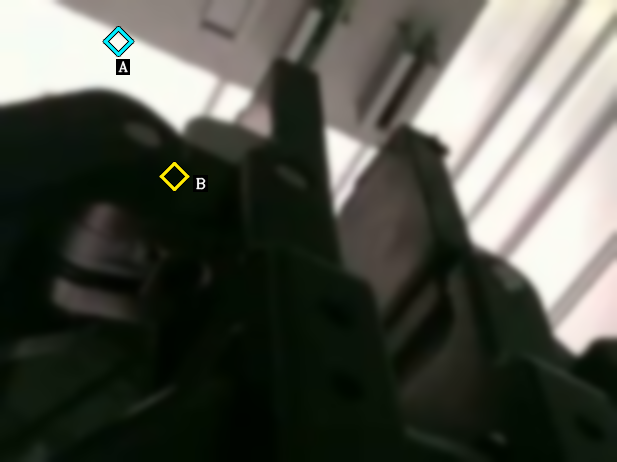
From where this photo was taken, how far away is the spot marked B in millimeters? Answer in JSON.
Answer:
{"estimate_mm": 112}
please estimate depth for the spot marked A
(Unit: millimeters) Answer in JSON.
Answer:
{"estimate_mm": 355}
